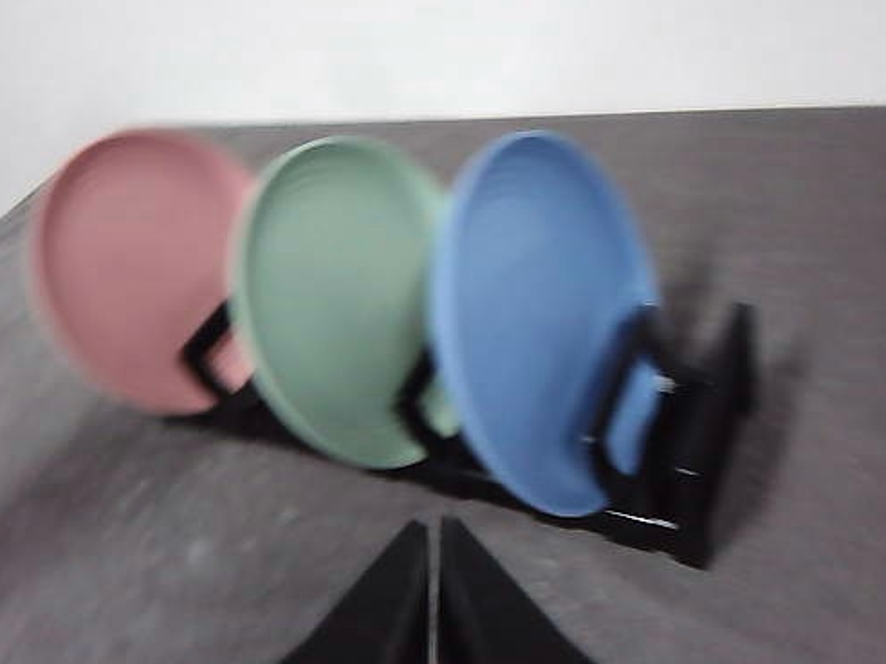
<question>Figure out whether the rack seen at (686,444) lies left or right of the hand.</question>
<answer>right</answer>
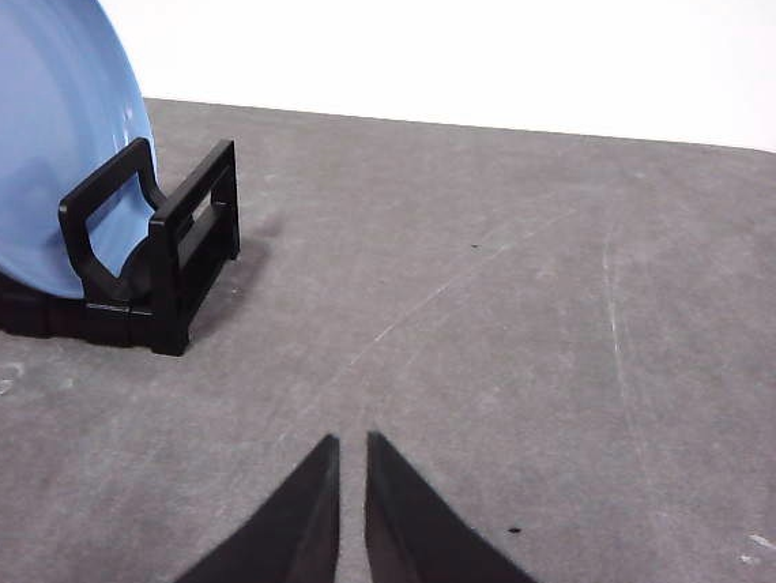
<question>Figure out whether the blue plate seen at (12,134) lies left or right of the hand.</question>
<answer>left</answer>
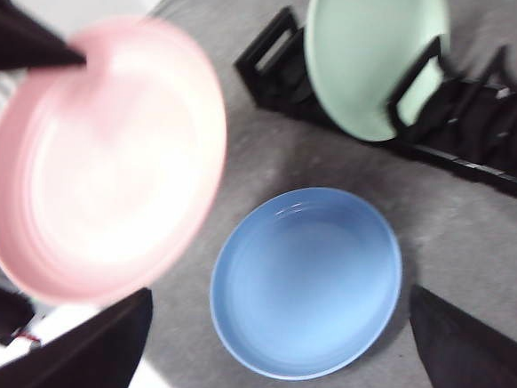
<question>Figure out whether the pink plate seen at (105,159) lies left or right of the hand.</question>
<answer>left</answer>
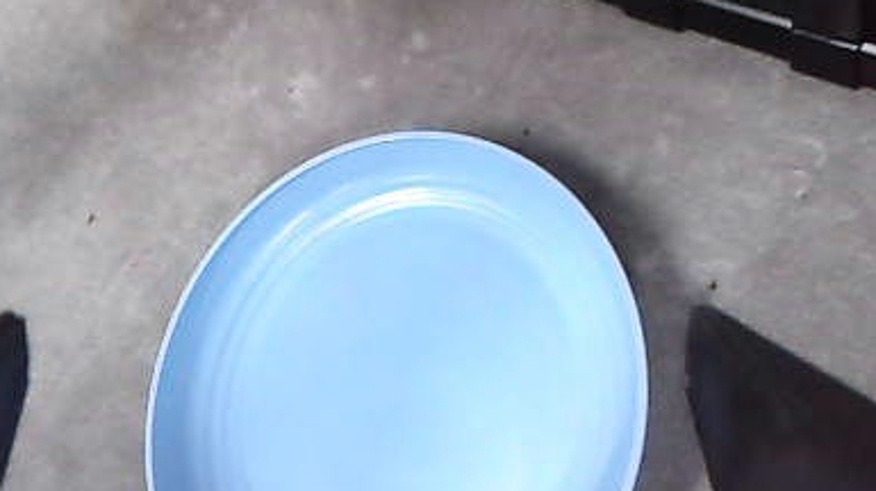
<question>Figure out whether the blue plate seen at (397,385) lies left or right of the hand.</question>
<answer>right</answer>
